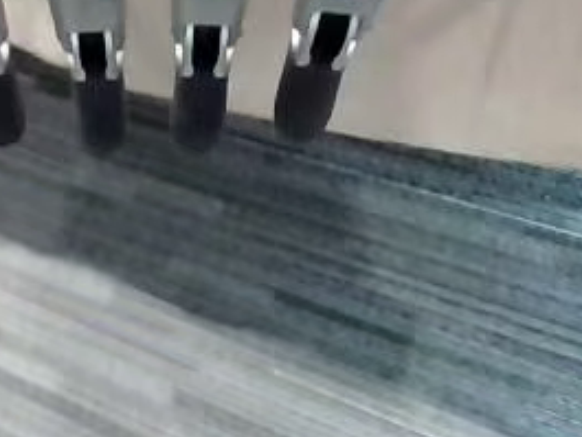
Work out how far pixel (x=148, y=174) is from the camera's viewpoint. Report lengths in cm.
65.7 centimeters or so.
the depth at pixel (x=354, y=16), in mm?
Around 135 millimeters.
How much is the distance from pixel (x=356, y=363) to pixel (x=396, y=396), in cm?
approx 4.0 centimeters
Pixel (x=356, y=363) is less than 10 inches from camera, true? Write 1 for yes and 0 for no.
0
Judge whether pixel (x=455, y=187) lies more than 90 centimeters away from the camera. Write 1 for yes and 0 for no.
0
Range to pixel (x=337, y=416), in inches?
About 21.6 inches from the camera.
